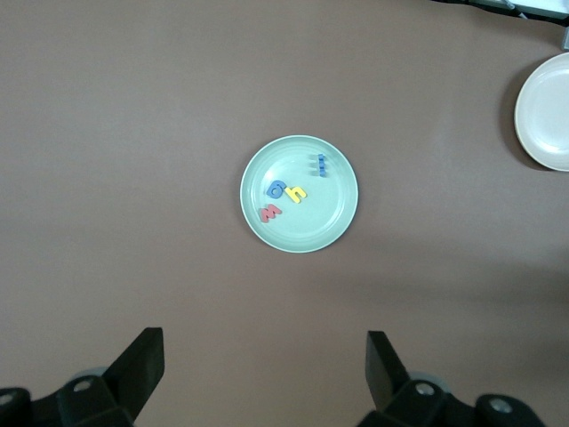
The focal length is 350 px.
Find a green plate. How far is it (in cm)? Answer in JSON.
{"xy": [332, 160], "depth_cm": 59.6}
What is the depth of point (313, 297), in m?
0.630
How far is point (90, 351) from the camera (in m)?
0.632
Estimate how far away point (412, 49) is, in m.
0.592
